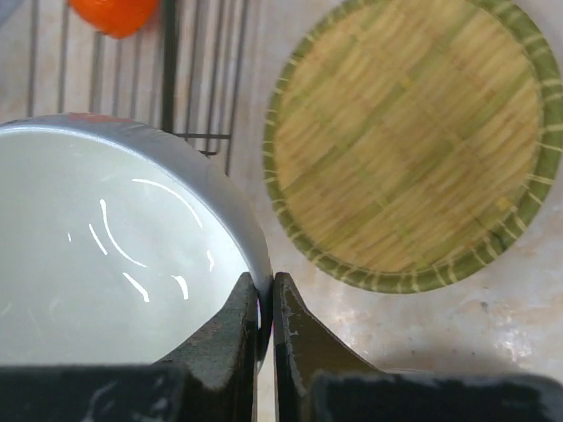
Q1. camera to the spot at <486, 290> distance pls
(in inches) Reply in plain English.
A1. The spot at <486, 290> lies at roughly 9.3 inches from the camera.

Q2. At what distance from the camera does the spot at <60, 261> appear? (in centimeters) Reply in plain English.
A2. Measured from the camera, the spot at <60, 261> is 16.7 centimeters away.

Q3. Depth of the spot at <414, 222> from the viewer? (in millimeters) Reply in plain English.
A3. The camera sees the spot at <414, 222> at a depth of 249 millimeters.

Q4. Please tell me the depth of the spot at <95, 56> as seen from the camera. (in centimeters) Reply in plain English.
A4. Along the camera's viewing axis, the spot at <95, 56> is 48.5 centimeters out.

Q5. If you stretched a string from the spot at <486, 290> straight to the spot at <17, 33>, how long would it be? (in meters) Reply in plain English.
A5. A straight line from the spot at <486, 290> to the spot at <17, 33> would be 0.685 meters long.

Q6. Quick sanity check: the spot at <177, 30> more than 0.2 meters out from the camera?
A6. Yes.

